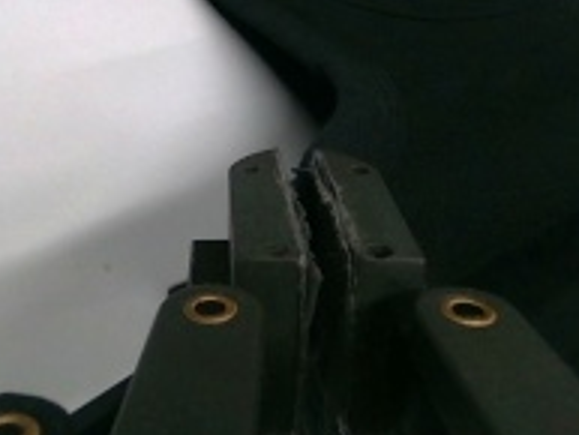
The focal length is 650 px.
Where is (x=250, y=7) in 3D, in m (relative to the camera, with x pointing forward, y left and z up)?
(0.238, 0.015, 0.079)

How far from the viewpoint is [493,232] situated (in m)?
0.213

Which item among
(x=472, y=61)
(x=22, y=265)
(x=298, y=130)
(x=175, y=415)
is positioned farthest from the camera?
(x=472, y=61)

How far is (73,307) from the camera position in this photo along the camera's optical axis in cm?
15.5

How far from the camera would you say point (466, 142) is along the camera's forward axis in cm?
22.7

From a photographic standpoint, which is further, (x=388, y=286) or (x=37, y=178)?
(x=37, y=178)

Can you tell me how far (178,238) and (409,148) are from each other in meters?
0.084

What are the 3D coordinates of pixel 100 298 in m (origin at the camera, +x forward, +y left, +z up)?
(0.159, 0.047, -0.020)

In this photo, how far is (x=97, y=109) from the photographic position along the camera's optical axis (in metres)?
0.189

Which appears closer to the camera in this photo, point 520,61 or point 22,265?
point 22,265

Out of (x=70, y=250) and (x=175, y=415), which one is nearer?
(x=175, y=415)

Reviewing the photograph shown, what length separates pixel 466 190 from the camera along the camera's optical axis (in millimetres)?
213

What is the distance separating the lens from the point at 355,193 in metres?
0.095

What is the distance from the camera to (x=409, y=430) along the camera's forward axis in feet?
0.260

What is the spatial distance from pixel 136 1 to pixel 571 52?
182 mm

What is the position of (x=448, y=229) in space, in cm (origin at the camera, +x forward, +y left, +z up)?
(20.2, -4.8, -0.3)

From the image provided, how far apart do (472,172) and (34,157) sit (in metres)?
0.137

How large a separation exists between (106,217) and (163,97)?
0.162 feet

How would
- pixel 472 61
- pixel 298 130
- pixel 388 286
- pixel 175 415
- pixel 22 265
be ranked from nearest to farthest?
pixel 175 415, pixel 388 286, pixel 22 265, pixel 298 130, pixel 472 61

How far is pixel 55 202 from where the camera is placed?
0.551 feet

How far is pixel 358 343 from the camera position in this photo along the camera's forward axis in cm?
8.1

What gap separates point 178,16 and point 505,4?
0.544 feet
